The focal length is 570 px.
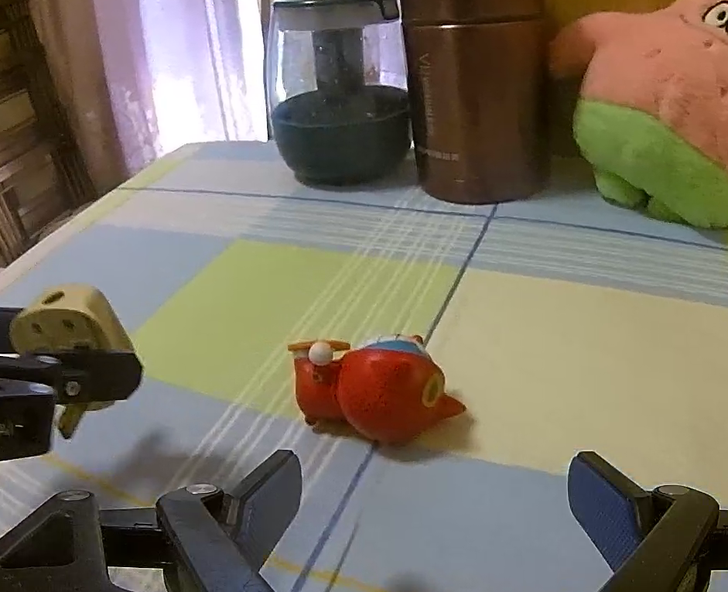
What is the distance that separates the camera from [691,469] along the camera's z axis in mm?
202

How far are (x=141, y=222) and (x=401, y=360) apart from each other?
341 mm

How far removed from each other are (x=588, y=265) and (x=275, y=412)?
0.681 ft

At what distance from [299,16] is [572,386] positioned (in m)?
0.347

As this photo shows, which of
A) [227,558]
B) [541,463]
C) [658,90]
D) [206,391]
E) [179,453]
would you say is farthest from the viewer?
[658,90]

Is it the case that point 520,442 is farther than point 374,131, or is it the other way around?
point 374,131

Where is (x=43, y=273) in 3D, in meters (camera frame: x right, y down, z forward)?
(-0.266, -0.021, 0.427)

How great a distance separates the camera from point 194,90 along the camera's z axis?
1.580 meters

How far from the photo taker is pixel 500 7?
359 mm

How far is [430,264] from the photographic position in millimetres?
365

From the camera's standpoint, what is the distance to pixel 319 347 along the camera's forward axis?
0.776ft

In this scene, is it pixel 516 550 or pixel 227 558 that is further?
pixel 516 550

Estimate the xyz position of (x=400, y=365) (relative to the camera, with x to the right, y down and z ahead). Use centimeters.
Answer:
(1.4, 2.7, 22.1)

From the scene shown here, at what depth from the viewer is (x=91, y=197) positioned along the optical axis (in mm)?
2047

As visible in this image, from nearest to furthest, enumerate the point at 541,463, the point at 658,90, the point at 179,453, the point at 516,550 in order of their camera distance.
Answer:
the point at 516,550 < the point at 541,463 < the point at 179,453 < the point at 658,90

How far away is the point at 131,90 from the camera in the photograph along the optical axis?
1.669m

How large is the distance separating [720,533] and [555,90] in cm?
41.0

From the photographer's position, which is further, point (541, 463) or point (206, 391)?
point (206, 391)

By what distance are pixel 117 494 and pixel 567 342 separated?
0.231 meters

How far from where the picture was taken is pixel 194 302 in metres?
0.360

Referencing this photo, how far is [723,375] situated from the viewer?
24.1cm

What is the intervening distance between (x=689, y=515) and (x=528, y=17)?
0.375 meters

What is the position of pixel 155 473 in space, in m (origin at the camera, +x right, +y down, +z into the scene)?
(-0.097, 0.079, 0.244)
